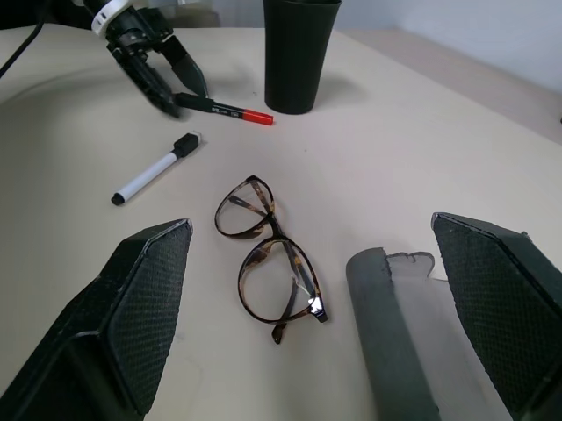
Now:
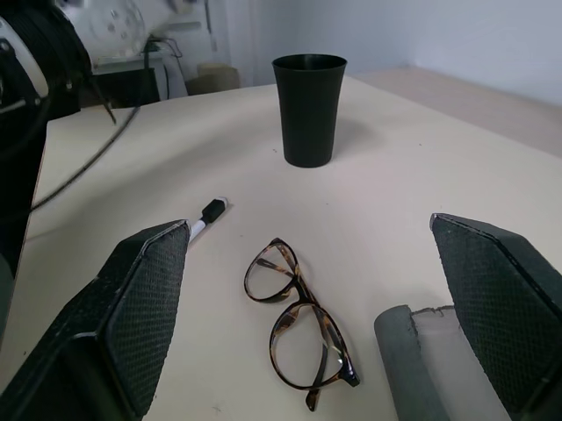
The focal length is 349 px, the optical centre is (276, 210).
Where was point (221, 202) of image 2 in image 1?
[195, 137]
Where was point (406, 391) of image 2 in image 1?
[374, 327]
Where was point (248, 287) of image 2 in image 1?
[218, 222]
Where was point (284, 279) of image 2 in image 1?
[256, 217]
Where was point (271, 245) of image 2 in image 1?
[246, 182]
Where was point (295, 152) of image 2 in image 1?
[276, 95]
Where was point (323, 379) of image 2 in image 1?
[291, 313]
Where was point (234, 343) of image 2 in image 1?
[200, 275]
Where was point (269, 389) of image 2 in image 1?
[235, 321]
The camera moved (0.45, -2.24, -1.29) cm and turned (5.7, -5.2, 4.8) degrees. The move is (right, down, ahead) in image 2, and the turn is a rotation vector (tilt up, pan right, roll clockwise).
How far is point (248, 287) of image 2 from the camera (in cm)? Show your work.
Match in image 1: (218, 222)
Lens distortion: small
Corrected for the turn = (218, 222) rotated by (-5.7, 5.2, -4.8) degrees = (252, 260)
Parallax in y = 260 - 287 = -27 px
Pixels from centre = 260 - 210 = 50 px
Depth = (focal length × move down - pixels from centre × move ahead) / parallax = (349 × (-2.24) - 50 × (-1.29)) / (-27) = (-781.76 - (-64.5)) / (-27) = -717.26 / (-27) = 26.6 cm
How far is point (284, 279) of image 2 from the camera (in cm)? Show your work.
Match in image 1: (256, 217)
Lens distortion: small
Corrected for the turn = (256, 217) rotated by (-5.7, 5.2, -4.8) degrees = (290, 252)
Parallax in y = 252 - 279 = -27 px
Pixels from centre = 252 - 210 = 42 px
Depth = (focal length × move down - pixels from centre × move ahead) / parallax = (349 × (-2.24) - 42 × (-1.29)) / (-27) = (-781.76 - (-54.18)) / (-27) = -727.58 / (-27) = 26.9 cm
